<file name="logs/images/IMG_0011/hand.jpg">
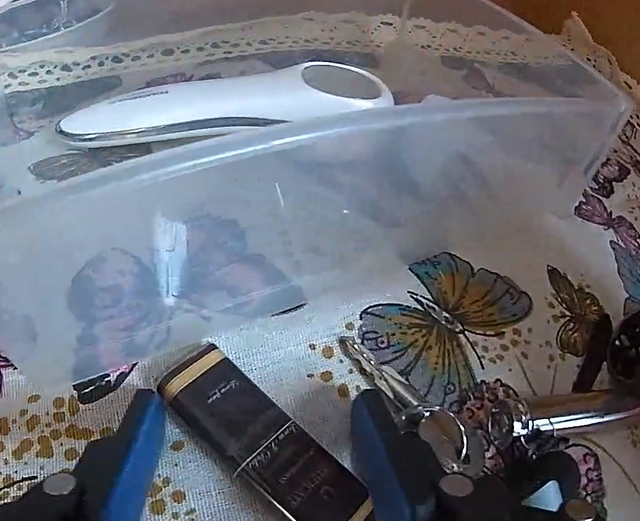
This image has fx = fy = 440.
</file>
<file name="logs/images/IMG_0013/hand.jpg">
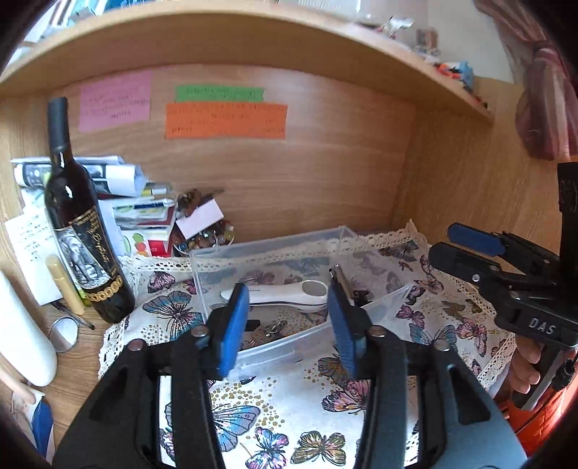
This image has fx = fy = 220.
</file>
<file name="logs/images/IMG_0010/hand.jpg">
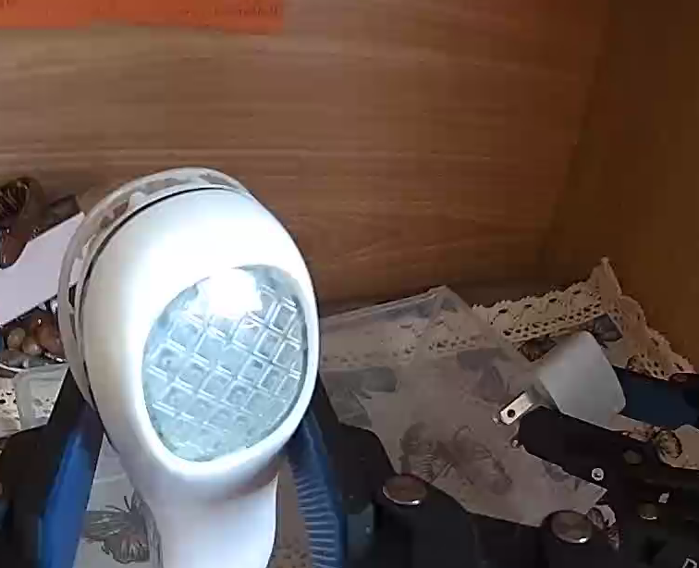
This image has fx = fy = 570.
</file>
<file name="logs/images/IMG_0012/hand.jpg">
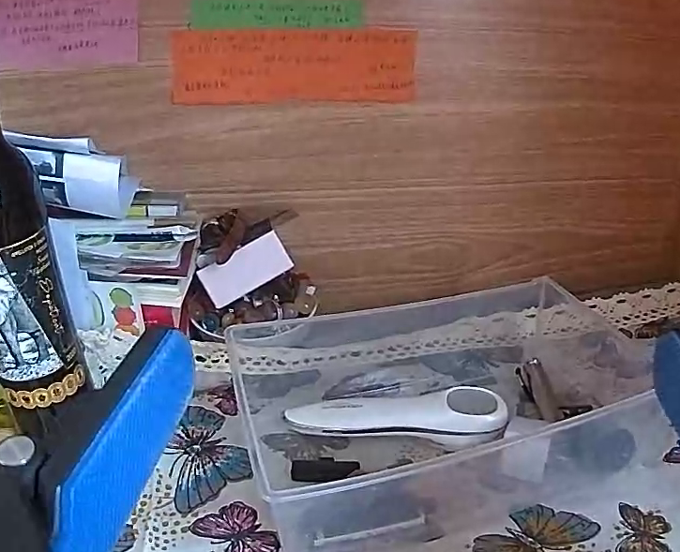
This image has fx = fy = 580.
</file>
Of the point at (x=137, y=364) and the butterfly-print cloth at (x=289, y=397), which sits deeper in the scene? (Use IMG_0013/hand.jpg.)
butterfly-print cloth at (x=289, y=397)
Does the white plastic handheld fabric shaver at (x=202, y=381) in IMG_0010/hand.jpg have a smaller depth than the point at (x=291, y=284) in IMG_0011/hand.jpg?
Yes
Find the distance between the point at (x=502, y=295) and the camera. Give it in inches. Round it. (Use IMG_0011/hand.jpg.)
6
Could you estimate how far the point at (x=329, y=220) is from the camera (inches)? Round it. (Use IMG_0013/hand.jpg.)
20
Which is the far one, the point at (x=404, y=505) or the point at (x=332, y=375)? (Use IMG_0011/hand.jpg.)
point at (x=332, y=375)
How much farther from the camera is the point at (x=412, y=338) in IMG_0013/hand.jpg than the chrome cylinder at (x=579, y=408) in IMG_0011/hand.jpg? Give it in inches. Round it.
6
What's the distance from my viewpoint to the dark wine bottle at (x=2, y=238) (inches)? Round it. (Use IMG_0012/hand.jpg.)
12
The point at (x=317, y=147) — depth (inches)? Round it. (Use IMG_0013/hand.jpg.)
16
